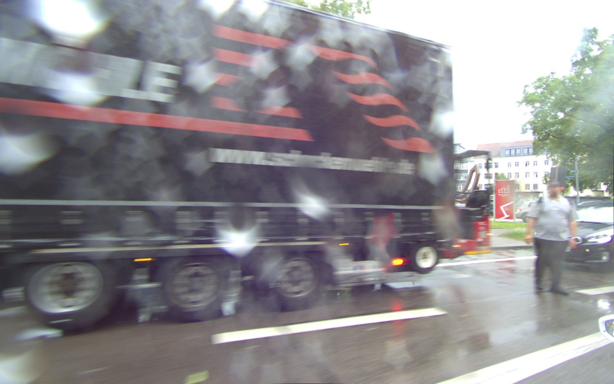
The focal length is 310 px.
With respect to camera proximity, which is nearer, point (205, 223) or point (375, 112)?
point (205, 223)

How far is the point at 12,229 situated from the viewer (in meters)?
3.18

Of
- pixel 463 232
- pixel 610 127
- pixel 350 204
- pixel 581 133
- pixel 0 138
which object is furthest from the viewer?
pixel 581 133

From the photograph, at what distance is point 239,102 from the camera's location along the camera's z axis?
386 centimetres

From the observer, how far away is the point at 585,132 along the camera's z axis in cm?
1574

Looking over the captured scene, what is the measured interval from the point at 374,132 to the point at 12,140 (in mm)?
4169

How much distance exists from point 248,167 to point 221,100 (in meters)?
0.86

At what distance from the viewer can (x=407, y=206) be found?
4979 mm

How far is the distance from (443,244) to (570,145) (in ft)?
49.9

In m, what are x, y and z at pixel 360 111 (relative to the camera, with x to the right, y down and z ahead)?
(0.73, -1.14, 4.53)

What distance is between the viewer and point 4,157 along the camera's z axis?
10.4 ft

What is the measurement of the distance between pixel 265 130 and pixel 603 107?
1930cm

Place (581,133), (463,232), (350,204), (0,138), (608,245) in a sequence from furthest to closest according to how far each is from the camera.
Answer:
(581,133) → (608,245) → (463,232) → (350,204) → (0,138)

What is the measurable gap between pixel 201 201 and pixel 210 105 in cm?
113

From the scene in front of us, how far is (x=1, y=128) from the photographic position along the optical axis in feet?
10.3

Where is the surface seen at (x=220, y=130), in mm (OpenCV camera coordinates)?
(-1102, -761, 3919)

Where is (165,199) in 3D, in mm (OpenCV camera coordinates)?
(-1680, 62, 3672)

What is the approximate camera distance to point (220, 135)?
12.7 ft

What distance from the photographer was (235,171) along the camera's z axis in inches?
157

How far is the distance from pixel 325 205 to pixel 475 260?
10.9ft

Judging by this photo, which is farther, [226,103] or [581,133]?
[581,133]

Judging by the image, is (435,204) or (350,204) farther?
(435,204)

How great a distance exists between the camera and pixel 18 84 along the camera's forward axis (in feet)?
10.5
